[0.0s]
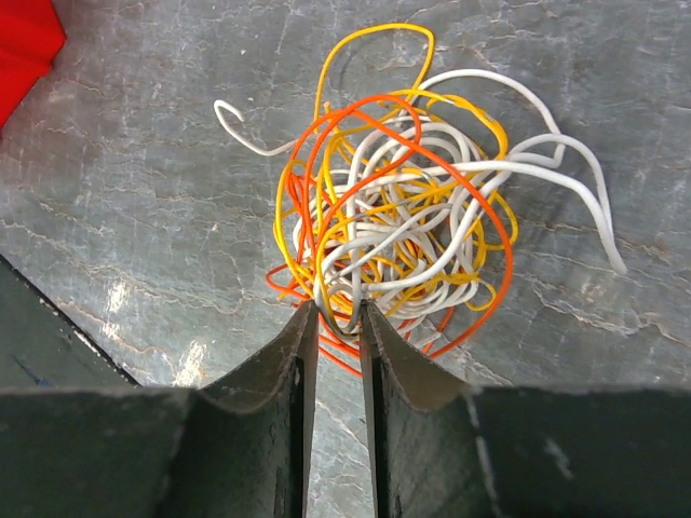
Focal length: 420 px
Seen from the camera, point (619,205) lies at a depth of 155 mm.
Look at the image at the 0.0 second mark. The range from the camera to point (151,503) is 35 mm.
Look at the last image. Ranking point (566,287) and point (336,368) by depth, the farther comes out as point (336,368).
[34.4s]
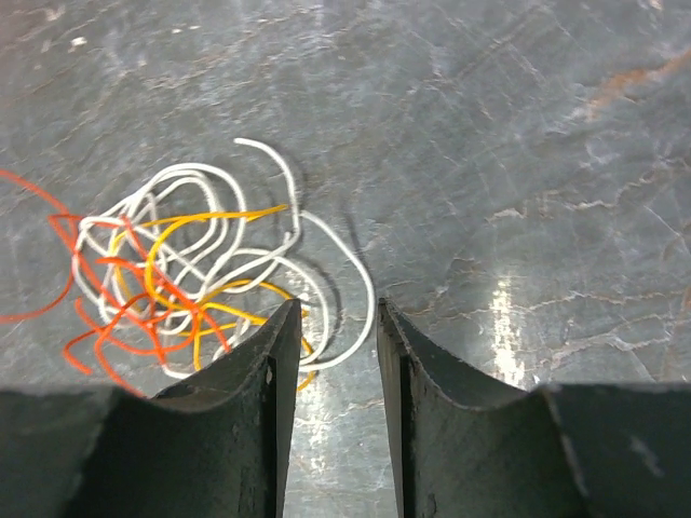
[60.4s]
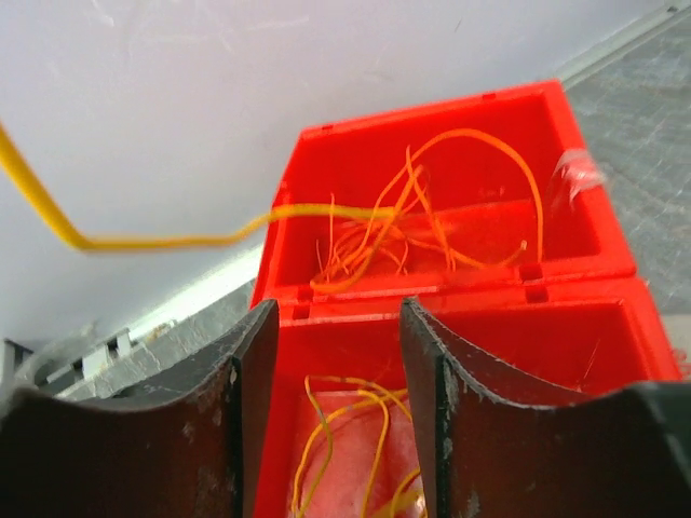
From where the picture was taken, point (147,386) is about 78 mm away.
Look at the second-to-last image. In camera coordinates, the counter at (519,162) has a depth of 178 mm.
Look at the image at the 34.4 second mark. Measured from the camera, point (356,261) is 194 mm away.
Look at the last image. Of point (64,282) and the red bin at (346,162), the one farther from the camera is point (64,282).
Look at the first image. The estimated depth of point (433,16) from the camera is 180 mm.
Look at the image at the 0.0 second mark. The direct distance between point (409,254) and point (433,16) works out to 104 mm.
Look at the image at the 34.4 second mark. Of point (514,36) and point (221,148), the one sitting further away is point (221,148).
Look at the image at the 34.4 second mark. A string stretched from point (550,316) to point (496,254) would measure 34 mm.
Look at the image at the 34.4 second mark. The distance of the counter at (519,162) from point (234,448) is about 161 mm.
